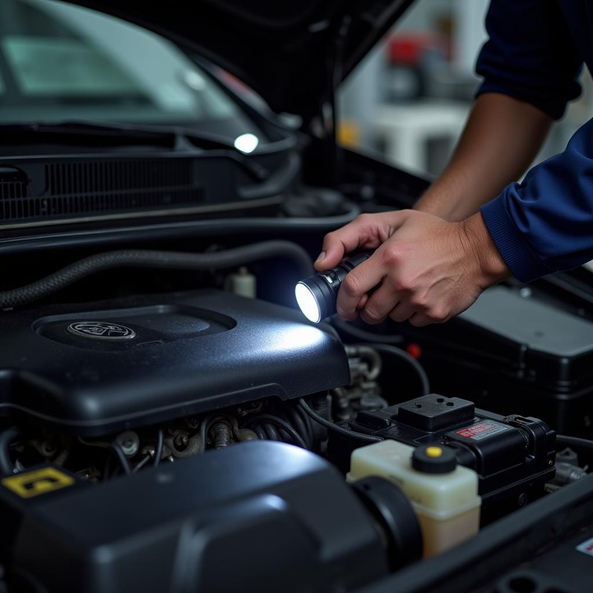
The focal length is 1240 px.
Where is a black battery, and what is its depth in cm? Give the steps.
Pixel: (470, 440)
Edges: (331, 431), (553, 465)
Apparent size = sqrt((553 - 331)^2 + (465 - 431)^2) = 225 px
Physical size: about 22.7 cm
Distance from the camera = focal length * physical size / apparent size = 1240 * 22.7 / 225 = 125.1 cm
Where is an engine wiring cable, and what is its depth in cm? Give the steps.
Pixel: (336, 426)
Edges: (299, 404), (378, 442)
Apparent size = sqrt((378 - 299)^2 + (442 - 404)^2) = 88 px
Physical size: about 9.0 cm
Distance from the camera = focal length * physical size / apparent size = 1240 * 9.0 / 88 = 126.8 cm
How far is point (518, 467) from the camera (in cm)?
124.3
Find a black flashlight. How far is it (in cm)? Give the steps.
Pixel: (325, 288)
Edges: (302, 312), (362, 251)
Apparent size = sqrt((362 - 302)^2 + (312 - 251)^2) = 86 px
Physical size: about 9.4 cm
Distance from the camera = focal length * physical size / apparent size = 1240 * 9.4 / 86 = 135.5 cm
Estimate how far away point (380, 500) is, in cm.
112.7
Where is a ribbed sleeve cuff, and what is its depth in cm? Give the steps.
Pixel: (524, 96)
Edges: (480, 85), (565, 109)
Apparent size = sqrt((565 - 480)^2 + (109 - 85)^2) = 88 px
Physical size: about 12.0 cm
Distance from the camera = focal length * physical size / apparent size = 1240 * 12.0 / 88 = 169.1 cm
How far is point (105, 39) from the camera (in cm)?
204.0
